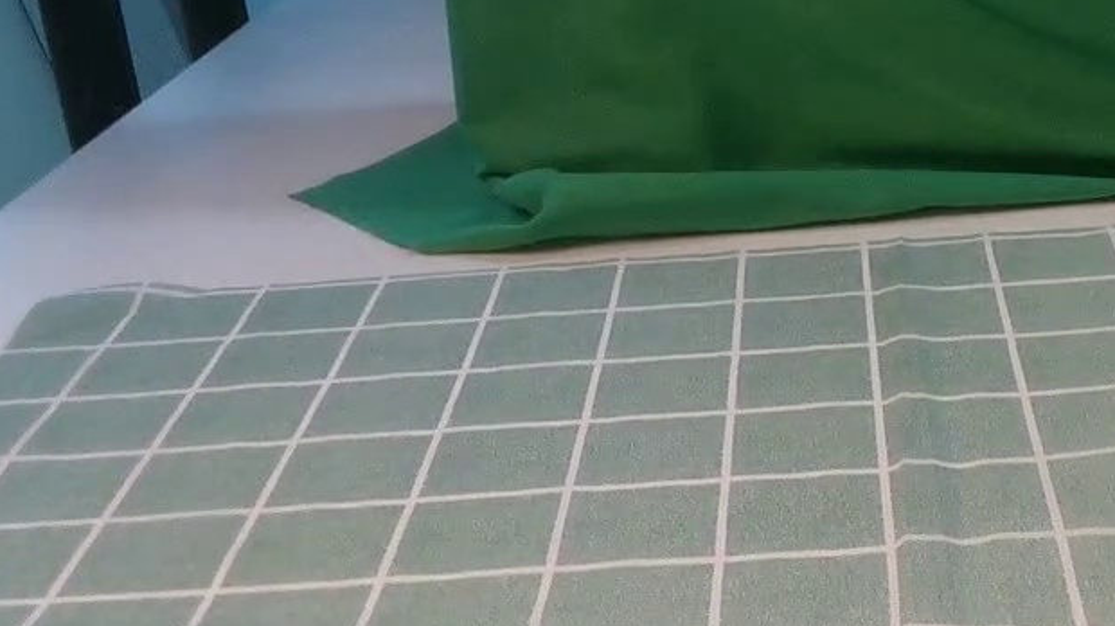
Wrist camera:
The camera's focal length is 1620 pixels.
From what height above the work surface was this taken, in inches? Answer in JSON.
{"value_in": 10}

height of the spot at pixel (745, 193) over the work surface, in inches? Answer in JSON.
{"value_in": 0}

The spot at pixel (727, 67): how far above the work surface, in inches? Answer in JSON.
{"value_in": 2}

